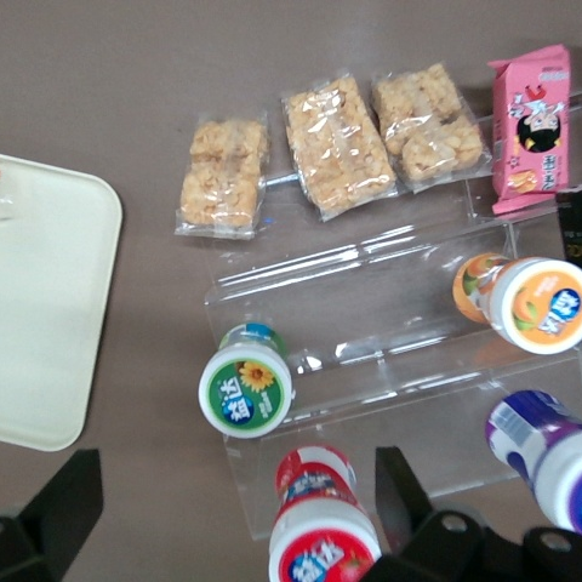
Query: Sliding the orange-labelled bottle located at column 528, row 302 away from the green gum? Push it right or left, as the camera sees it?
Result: Right
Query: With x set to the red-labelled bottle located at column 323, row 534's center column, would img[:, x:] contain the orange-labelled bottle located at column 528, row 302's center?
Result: Yes
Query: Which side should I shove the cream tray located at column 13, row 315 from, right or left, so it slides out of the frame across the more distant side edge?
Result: Left
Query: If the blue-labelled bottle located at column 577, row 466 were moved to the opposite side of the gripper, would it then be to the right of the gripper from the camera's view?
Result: No
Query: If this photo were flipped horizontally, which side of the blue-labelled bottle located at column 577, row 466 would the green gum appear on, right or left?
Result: Right
